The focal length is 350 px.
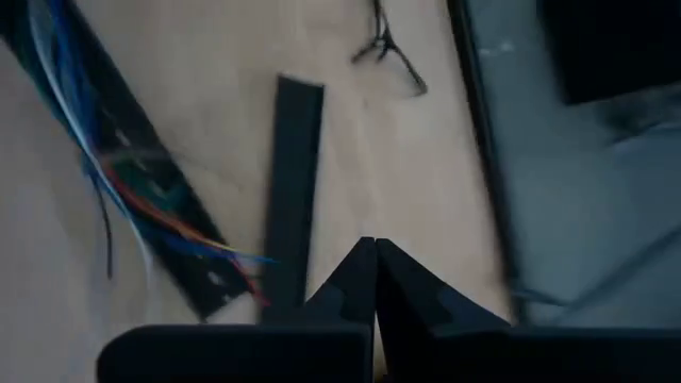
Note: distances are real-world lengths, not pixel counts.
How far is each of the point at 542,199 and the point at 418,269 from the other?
518 mm

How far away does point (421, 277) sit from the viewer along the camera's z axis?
0.248 feet

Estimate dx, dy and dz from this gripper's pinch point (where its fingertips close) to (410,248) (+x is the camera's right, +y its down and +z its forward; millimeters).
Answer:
(73, 52, 317)

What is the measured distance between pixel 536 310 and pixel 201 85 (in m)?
0.539

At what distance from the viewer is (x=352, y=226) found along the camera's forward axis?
1.290ft

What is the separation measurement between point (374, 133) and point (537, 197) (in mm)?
286

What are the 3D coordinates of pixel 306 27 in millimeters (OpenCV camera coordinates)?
(-40, -181, 373)

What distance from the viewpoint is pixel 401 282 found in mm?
73

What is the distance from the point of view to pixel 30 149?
0.895 feet

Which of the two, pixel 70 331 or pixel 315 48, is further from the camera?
pixel 315 48

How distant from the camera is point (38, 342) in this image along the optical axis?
0.896 ft

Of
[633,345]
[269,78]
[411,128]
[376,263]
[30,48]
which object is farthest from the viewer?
[411,128]

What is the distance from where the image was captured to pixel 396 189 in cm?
41.9

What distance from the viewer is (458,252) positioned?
0.460 metres

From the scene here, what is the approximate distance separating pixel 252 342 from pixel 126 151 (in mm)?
322

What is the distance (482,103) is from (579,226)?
0.868 ft

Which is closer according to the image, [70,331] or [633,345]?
[633,345]

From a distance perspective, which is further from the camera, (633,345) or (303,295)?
(303,295)

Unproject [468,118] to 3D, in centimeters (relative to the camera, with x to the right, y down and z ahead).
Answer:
(17.3, -10.1, 47.0)

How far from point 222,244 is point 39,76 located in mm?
199

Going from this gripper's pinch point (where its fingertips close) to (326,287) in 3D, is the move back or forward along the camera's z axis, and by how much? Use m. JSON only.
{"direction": "back", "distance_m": 0.039}

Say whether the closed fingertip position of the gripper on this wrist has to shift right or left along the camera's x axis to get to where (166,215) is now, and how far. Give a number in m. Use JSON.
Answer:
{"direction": "left", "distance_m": 0.172}

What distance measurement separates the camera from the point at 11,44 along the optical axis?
26.2 cm

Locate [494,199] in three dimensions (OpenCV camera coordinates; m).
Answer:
(0.216, 0.010, 0.488)

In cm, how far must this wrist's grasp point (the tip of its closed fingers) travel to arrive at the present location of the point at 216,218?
25.9

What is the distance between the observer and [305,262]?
0.369 metres

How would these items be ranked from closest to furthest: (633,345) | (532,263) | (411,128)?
1. (633,345)
2. (411,128)
3. (532,263)
